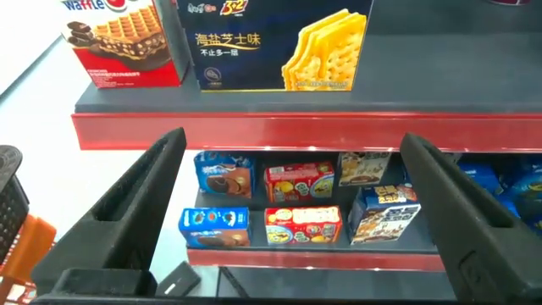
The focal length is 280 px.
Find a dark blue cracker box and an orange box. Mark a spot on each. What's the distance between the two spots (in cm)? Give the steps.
Dark blue cracker box: pixel (213, 227), depth ≈ 55.3 cm
Orange box: pixel (296, 224), depth ≈ 56.0 cm
Difference across the image ≈ 16.5 cm
Depth difference = 56.0 - 55.3 = 0.7 cm
Distance = √(difference across the image² + depth difference²) = √(16.5² + 0.7²) = 16.5 cm
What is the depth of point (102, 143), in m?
0.31
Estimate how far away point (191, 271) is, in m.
0.99
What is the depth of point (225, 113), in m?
0.28
